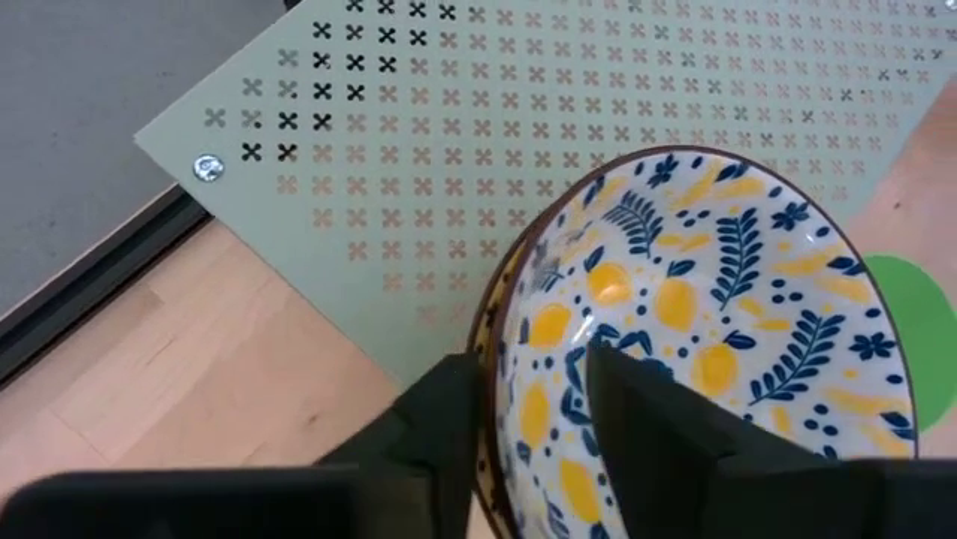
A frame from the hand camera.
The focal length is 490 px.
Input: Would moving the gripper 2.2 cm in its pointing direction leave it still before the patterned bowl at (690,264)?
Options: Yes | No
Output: Yes
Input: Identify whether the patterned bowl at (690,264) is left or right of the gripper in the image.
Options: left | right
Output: right
